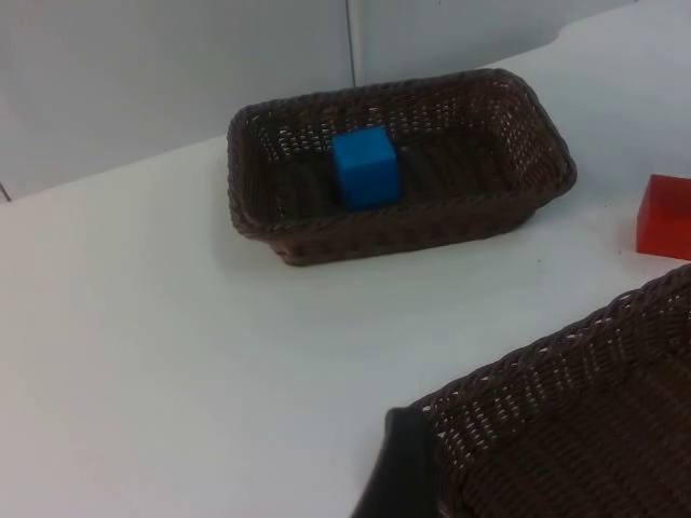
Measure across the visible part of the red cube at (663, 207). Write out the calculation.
Real size ≈ 6.9 cm
Endpoints: (663, 175), (663, 256)
Size in pixels = 256 - 175 = 81 px
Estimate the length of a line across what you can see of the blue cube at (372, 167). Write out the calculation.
Real size ≈ 5.5 cm
Endpoints: (337, 174), (397, 163)
Size in pixels = √((397 - 337)² + (174 - 163)²) = 61 px
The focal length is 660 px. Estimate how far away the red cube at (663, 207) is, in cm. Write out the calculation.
Distance from the camera = focal length · real size / size in pixels = 660 · 6.9 / 81 = 56.2 cm
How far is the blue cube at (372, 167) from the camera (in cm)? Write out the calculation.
Distance from the camera = focal length · real size / size in pixels = 660 · 5.5 / 61 = 59.5 cm
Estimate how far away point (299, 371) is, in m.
0.53
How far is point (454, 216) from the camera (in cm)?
54.9
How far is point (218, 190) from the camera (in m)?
0.68
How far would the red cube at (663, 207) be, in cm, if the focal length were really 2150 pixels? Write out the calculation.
Distance from the camera = focal length · real size / size in pixels = 2150 · 6.9 / 81 = 183.1 cm
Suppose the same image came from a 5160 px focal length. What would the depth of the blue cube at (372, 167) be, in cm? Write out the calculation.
Distance from the camera = focal length · real size / size in pixels = 5160 · 5.5 / 61 = 465.2 cm
